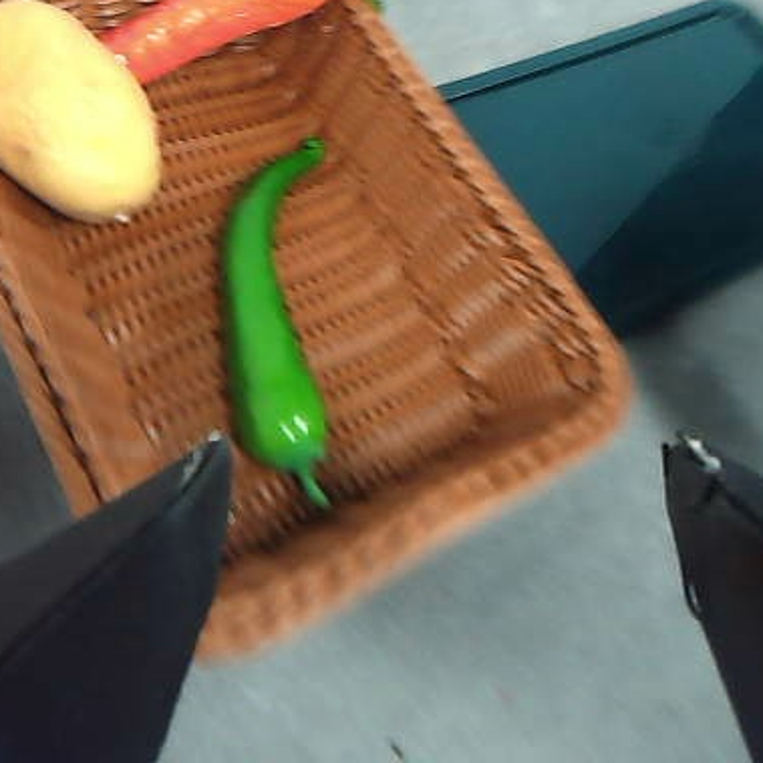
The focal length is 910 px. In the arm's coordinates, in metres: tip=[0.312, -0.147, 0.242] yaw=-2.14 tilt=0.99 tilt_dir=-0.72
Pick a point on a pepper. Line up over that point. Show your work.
Pepper: at (266, 325)
Spot straight below the gripper: (305, 735)
Gap right in the image ≈ -0.032 m
Gap up in the image ≈ 0.132 m
Image right, in the arm's axes = (cos(yaw), sin(yaw)) = (cos(-2.14), sin(-2.14)) = (-0.539, -0.842)
Image up, in the arm's axes = (-sin(yaw), cos(yaw)) = (0.842, -0.539)
Move = gap right * image right + gap up * image up = -0.032 * (-0.539, -0.842) + 0.132 * (0.842, -0.539) = (0.128, -0.044) m
Target = tip + move = (0.312, -0.147) + (0.128, -0.044) = (0.440, -0.191) m
Length of the move = sqrt(0.128^2 + (-0.044)^2) = 0.135 m
Lined up already (within 0.02 m)? 0.135 >= 0.02, so no
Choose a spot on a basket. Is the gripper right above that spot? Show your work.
Basket: at (458, 311)
Spot straight below the gripper: (305, 735)
Gap right in the image ≈ 0.047 m
Gap up in the image ≈ 0.161 m
Image right, in the arm's axes = (cos(yaw), sin(yaw)) = (cos(-2.14), sin(-2.14)) = (-0.539, -0.842)
Image up, in the arm's axes = (-sin(yaw), cos(yaw)) = (0.842, -0.539)
Move = gap right * image right + gap up * image up = 0.047 * (-0.539, -0.842) + 0.161 * (0.842, -0.539) = (0.110, -0.126) m
Target = tip + move = (0.312, -0.147) + (0.110, -0.126) = (0.422, -0.273) m
Length of the move = sqrt(0.110^2 + (-0.126)^2) = 0.167 m
Lined up (within 0.02 m)? 0.167 >= 0.02, so no
